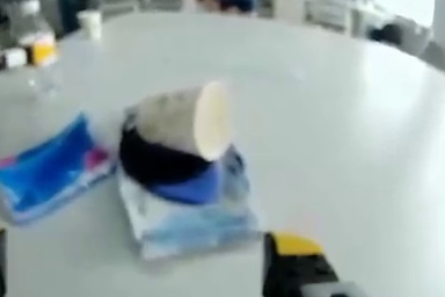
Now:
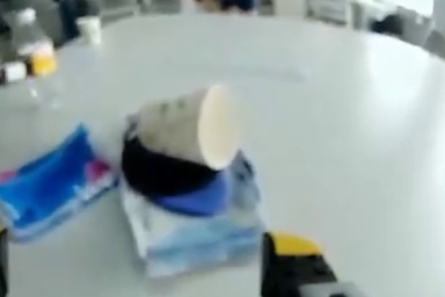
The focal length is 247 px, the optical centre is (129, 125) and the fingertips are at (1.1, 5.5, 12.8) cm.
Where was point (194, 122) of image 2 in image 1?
[190, 116]
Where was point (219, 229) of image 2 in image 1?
[211, 216]
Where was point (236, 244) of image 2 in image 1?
[227, 231]
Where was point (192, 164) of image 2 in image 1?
[187, 154]
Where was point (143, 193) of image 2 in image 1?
[139, 181]
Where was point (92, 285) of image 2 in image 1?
[88, 267]
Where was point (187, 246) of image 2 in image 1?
[180, 231]
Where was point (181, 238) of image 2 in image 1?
[175, 224]
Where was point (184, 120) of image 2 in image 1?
[182, 113]
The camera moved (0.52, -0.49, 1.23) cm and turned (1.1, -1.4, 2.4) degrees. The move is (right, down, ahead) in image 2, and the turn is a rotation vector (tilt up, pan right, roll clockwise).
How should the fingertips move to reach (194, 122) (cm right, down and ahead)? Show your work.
Same point in image 1: (190, 116)
Lens distortion: small
With the camera's turn undone = (190, 116) rotated by (-1.1, 1.4, -2.4) degrees = (196, 118)
Parallax in y = 118 - 122 = -4 px, too small to triangulate
Depth ≈ 17.9 cm
Right of the camera = (x - centre x) × depth / focal length = (194 - 129) × 17.9 / 247 = 4.7 cm
Down from the camera = (y - centre y) × depth / focal length = (122 - 125) × 17.9 / 247 = -0.2 cm
Offset = (right, down, depth) - fingertips = (4.7, -0.2, 17.9) - (1.1, 5.5, 12.8) = (3.6, -5.7, 5.1) cm
Between the fingers? no
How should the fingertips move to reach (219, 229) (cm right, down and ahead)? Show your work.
Same point in image 1: (211, 216)
Lens distortion: too large to triangulate
Depth ≈ 17.7 cm
Right of the camera ≈ 7.3 cm
Down from the camera ≈ 8.3 cm
Offset = (right, down, depth) - fingertips = (7.3, 8.3, 17.7) - (1.1, 5.5, 12.8) = (6.2, 2.8, 4.9) cm
Between the fingers? no
